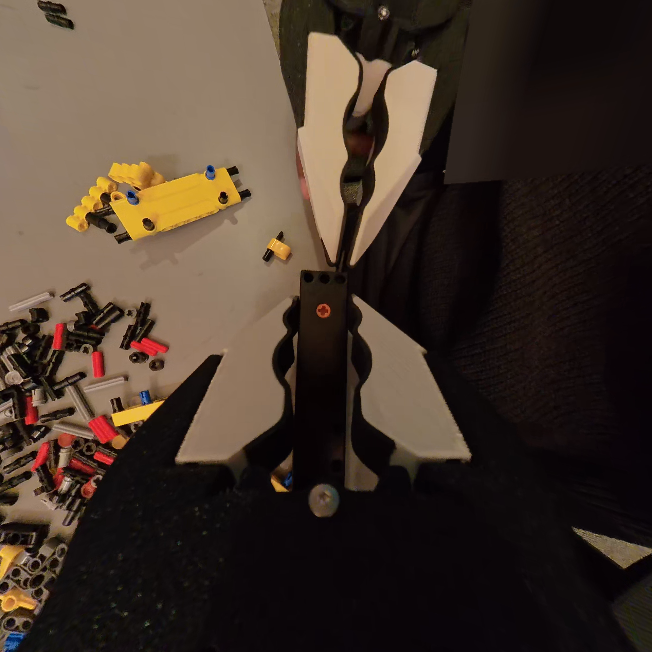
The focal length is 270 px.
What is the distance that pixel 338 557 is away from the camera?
45mm

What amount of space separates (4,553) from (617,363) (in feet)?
1.190

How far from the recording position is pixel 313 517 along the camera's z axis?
5.0 cm

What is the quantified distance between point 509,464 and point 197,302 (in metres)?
0.183

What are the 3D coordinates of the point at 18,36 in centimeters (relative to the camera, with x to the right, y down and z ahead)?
(-21.7, -20.5, 19.3)

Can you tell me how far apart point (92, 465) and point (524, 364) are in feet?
0.930

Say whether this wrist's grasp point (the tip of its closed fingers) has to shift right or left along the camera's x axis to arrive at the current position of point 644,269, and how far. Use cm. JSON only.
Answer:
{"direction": "right", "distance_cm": 17.3}

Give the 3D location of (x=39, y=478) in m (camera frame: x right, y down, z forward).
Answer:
(-0.163, 0.087, 0.155)

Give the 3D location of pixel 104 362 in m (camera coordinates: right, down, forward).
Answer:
(-0.140, 0.023, 0.173)

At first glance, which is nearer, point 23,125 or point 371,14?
point 371,14

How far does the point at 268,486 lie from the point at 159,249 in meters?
0.184

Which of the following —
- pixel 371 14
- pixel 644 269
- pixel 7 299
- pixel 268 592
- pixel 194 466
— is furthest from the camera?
pixel 7 299

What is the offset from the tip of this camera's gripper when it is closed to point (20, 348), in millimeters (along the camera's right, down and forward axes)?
(-184, 28, 12)

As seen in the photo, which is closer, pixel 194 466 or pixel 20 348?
pixel 194 466

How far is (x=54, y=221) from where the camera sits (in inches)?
7.12

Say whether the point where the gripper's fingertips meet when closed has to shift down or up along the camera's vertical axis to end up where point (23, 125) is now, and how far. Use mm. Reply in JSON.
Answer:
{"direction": "up", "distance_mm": 122}

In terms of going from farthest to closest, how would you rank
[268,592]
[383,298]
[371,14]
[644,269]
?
[383,298], [644,269], [371,14], [268,592]

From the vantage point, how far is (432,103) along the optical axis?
0.135 metres

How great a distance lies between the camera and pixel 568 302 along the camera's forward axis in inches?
6.94

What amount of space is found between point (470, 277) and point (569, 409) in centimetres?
11.4

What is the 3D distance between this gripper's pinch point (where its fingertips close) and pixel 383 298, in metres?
0.165

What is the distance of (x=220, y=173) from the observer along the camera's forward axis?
0.596 feet

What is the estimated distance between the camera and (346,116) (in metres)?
0.130

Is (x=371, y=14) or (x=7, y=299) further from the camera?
(x=7, y=299)

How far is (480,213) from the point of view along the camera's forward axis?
23.0 cm

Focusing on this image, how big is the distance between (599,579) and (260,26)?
1.885ft

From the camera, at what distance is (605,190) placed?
16.1 centimetres
